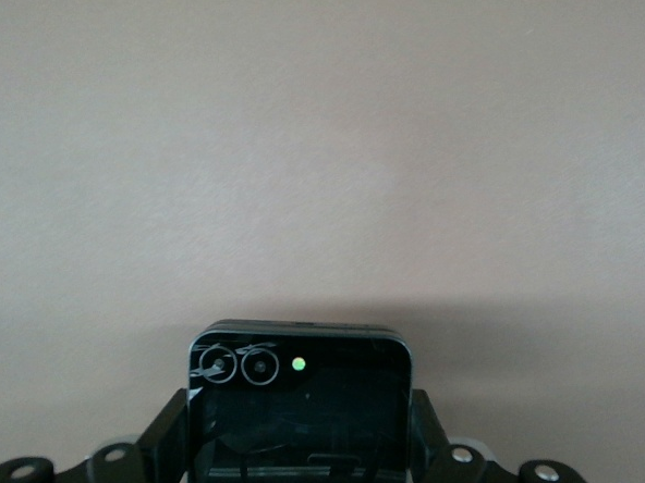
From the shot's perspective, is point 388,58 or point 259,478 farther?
point 388,58

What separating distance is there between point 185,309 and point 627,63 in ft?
0.785

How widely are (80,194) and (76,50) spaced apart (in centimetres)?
6.8

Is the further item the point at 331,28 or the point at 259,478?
the point at 331,28

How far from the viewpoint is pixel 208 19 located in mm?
199

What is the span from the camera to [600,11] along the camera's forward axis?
201 millimetres

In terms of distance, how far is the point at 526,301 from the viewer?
0.195 m

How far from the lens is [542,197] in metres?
0.197

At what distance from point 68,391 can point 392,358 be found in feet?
0.504

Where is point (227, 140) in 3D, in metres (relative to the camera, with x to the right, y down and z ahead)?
(-0.044, -0.047, 0.197)

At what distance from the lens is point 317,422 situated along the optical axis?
13.3 cm

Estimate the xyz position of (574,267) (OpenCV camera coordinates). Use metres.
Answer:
(0.119, 0.012, 0.196)

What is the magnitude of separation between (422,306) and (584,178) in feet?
0.323

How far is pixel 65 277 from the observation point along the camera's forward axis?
19.4cm

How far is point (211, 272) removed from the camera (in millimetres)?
195

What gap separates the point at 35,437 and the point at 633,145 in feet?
1.018

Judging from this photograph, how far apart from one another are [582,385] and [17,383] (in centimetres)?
26.1

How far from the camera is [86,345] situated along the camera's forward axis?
0.633ft

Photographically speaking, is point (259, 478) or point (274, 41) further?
point (274, 41)

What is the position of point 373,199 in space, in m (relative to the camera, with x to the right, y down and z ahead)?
(0.024, -0.019, 0.197)

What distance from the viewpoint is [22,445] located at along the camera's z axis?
0.191 metres
